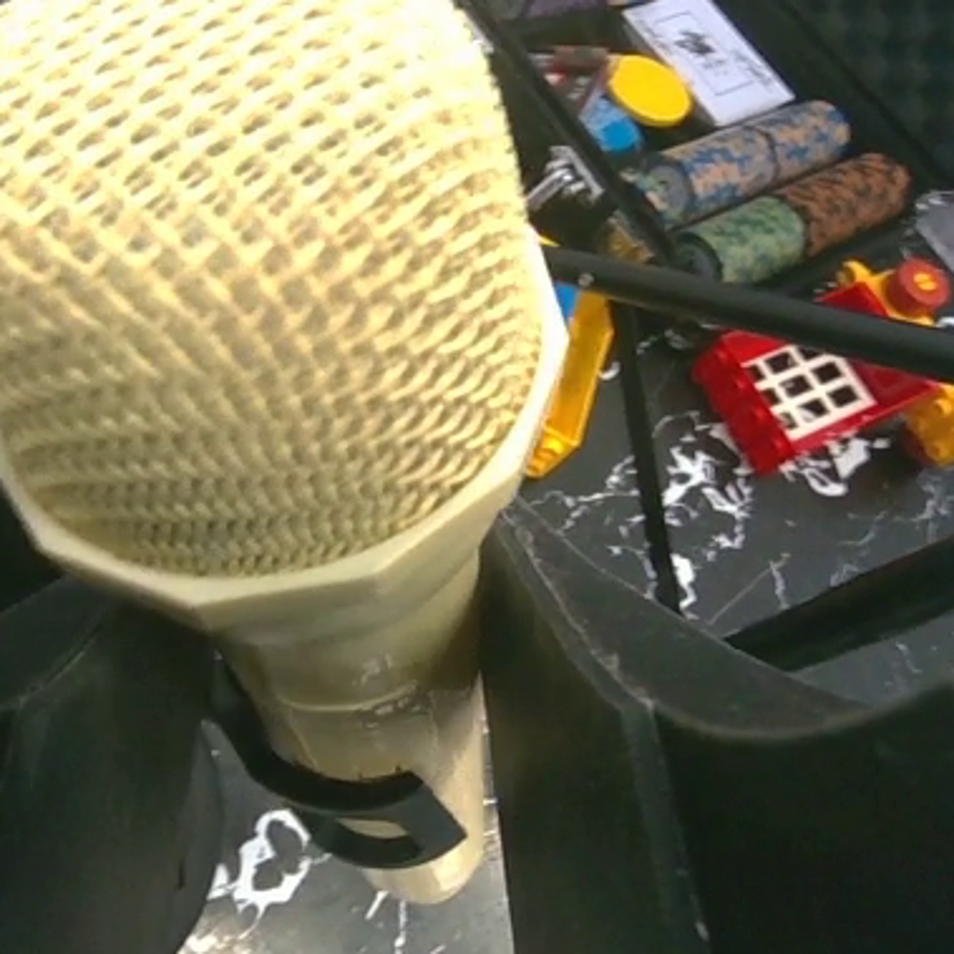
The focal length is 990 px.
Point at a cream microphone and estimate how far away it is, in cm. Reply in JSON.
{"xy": [237, 273], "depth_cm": 6.2}
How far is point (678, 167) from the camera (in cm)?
49.3
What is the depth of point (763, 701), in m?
0.069
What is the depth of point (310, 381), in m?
0.067
